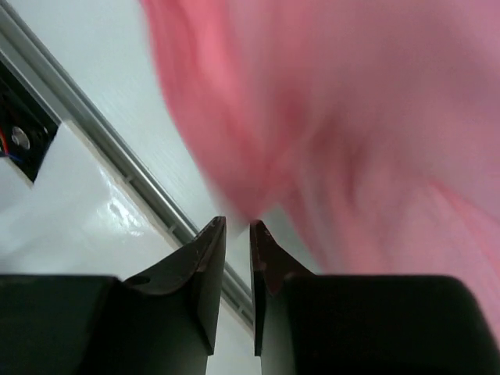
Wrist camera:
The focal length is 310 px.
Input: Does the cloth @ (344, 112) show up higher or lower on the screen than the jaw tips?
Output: In the photo, the cloth @ (344, 112) appears higher than the jaw tips.
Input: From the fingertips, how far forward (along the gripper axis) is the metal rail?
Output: Something like 5.6 inches.
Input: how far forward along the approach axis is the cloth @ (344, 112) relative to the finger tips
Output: Around 1.3 inches forward.
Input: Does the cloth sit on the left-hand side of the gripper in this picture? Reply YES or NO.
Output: NO.
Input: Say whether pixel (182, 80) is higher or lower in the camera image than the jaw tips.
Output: Pixel (182, 80) is higher in the camera image.
